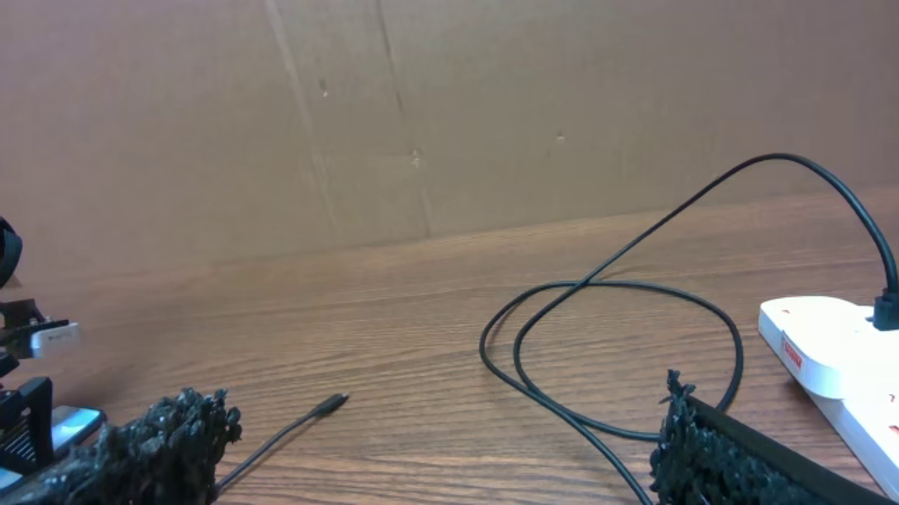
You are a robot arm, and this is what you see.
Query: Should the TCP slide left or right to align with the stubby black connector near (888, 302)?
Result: right
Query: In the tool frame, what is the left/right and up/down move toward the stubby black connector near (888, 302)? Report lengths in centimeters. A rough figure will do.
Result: right by 26 centimeters, down by 7 centimeters
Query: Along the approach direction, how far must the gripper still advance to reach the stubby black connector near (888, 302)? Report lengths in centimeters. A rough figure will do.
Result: 16 centimeters
